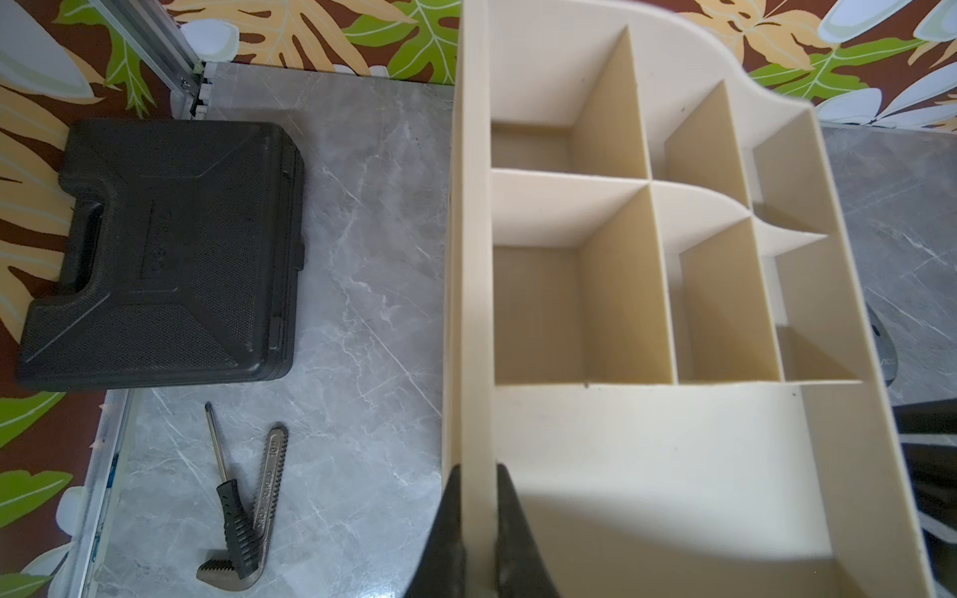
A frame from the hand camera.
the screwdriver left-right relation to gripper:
left
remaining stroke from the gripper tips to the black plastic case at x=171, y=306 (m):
0.184
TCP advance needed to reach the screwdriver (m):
0.112
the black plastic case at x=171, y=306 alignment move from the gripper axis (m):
left 0.253 and down 0.045
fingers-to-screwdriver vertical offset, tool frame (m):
down 0.205
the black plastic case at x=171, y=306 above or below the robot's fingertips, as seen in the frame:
above
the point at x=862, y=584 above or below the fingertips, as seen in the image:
below
